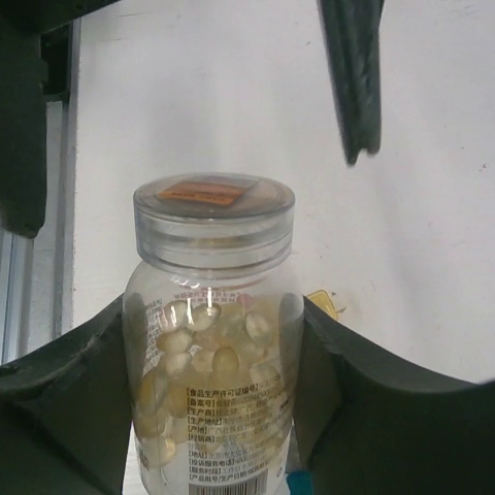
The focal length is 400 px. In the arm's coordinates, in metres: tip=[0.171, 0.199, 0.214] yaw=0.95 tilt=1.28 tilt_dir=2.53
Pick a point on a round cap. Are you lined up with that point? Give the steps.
Round cap: pixel (199, 221)
Spot straight below the gripper: (214, 297)
Error right in the picture ~ 0.000 m
Error up in the picture ~ -0.004 m
Picture right, in the arm's axes = (cos(yaw), sin(yaw)) = (cos(0.95), sin(0.95)) = (0.582, 0.813)
Picture up, in the arm's axes = (-sin(yaw), cos(yaw)) = (-0.813, 0.582)
Move = error right * picture right + error up * picture up = 0.000 * (0.582, 0.813) + (-0.004) * (-0.813, 0.582) = (0.003, -0.002) m
Target = tip + move = (0.171, 0.199) + (0.003, -0.002) = (0.174, 0.197) m
Length of the move = sqrt(0.003**2 + (-0.002)**2) = 0.004 m
Lined up (within 0.02 m)? 0.004 < 0.02, so yes
